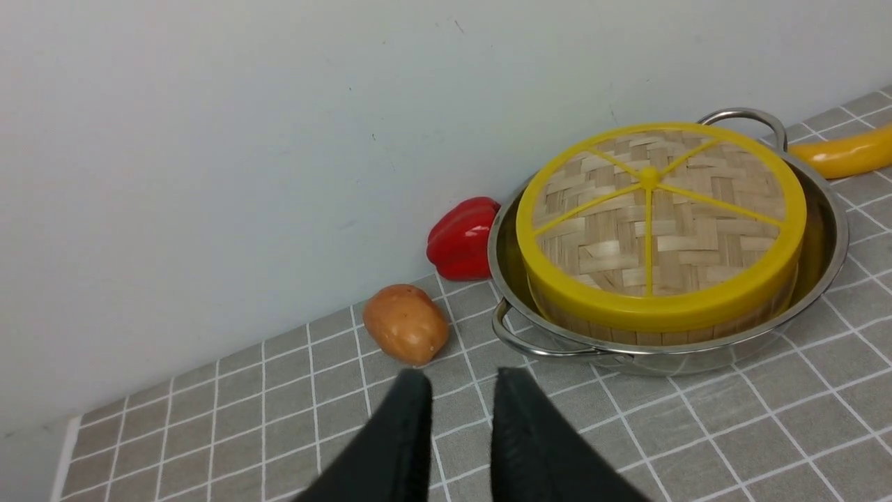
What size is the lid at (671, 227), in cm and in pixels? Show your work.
True size ≈ 21.0 cm
Opposite edges: (517, 227), (803, 227)
Apparent size = 803 − 517 = 286 px
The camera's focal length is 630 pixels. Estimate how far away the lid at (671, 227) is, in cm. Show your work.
Depth = focal length × true size / apparent size = 630 × 21.0 / 286 = 46.3 cm
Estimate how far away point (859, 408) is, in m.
0.44
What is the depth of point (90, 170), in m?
0.49
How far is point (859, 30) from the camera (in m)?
0.63
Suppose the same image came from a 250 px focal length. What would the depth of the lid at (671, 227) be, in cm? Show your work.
Depth = focal length × true size / apparent size = 250 × 21.0 / 286 = 18.4 cm
